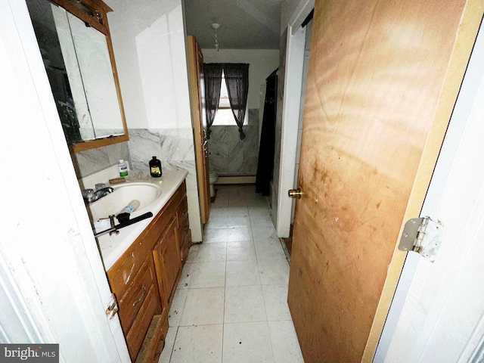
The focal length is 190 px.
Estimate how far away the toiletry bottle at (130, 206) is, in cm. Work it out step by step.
Edges: (121, 213), (137, 199)
Actual size: about 13.7 cm
Apparent size = sqrt((137 - 121)^2 + (213 - 199)^2) = 21 px
Distance = focal length * actual size / apparent size = 190 * 13.7 / 21 = 124.0 cm
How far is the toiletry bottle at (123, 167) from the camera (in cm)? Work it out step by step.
Edges: (121, 159), (124, 177)
Actual size: about 13.9 cm
Apparent size = sqrt((124 - 121)^2 + (177 - 159)^2) = 18 px
Distance = focal length * actual size / apparent size = 190 * 13.9 / 18 = 146.7 cm
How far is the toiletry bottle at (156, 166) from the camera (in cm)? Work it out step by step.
Edges: (154, 156), (156, 177)
Actual size: about 17.3 cm
Apparent size = sqrt((156 - 154)^2 + (177 - 156)^2) = 21 px
Distance = focal length * actual size / apparent size = 190 * 17.3 / 21 = 156.5 cm
